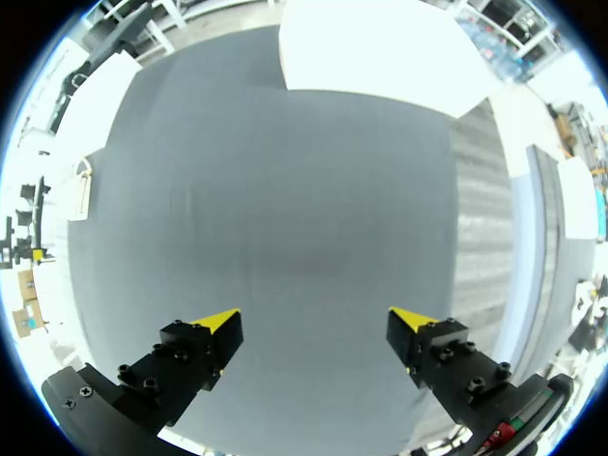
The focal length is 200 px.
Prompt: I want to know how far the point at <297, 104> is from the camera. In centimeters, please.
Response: 33.3 cm.

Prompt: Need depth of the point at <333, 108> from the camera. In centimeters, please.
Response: 33.0 cm.

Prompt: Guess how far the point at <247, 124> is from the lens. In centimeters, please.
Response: 33.6 cm.

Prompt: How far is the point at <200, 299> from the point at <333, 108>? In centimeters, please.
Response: 42.7 cm.

